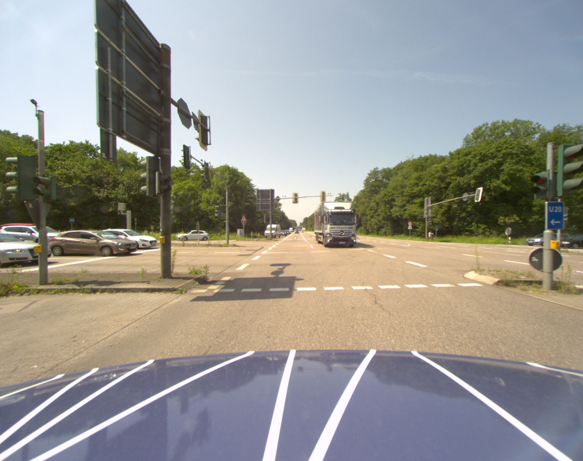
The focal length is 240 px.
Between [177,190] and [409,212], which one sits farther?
[409,212]

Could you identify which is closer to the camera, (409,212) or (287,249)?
(287,249)

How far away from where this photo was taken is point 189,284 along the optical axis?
6.83 metres

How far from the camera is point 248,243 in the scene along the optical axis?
26199mm

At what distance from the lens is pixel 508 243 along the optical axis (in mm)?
29035

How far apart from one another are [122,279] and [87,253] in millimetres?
8302

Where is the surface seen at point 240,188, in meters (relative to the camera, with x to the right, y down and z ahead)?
(-9.86, -8.04, 45.89)

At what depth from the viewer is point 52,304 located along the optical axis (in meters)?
5.51

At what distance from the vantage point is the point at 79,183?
34.1 m

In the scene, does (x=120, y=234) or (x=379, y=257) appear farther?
(x=120, y=234)

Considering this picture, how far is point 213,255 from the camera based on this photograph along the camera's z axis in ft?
49.6

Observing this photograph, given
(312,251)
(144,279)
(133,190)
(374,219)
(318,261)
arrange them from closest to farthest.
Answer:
(144,279) < (318,261) < (312,251) < (133,190) < (374,219)

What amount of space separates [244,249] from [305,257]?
7356 mm

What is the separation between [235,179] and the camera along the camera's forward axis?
4557 cm

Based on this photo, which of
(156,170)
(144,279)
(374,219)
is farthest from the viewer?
(374,219)

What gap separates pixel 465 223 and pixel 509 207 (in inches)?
231

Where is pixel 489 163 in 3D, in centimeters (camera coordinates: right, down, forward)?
(3014, -1021, 3583)

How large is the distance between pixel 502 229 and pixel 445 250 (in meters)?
28.8

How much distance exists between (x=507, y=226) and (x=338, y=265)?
41.2 meters

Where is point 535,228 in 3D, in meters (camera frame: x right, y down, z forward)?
(38.81, -0.26, 37.30)

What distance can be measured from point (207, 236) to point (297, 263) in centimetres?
2368

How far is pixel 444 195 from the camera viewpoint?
41124 mm

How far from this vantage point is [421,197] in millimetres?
43243
